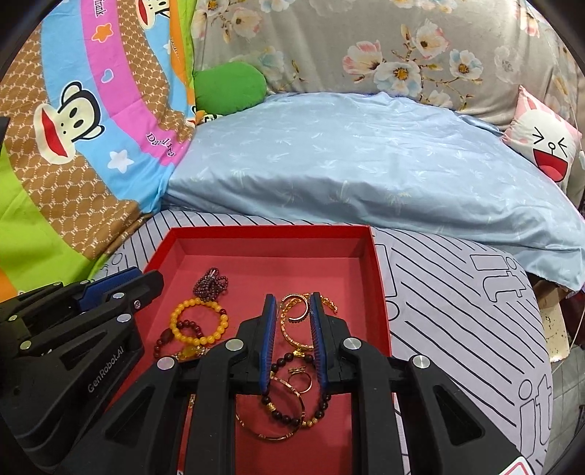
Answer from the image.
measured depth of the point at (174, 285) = 9.9 inches.
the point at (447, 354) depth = 6.3 inches.
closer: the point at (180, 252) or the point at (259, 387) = The point at (259, 387).
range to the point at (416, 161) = 14.6 inches.
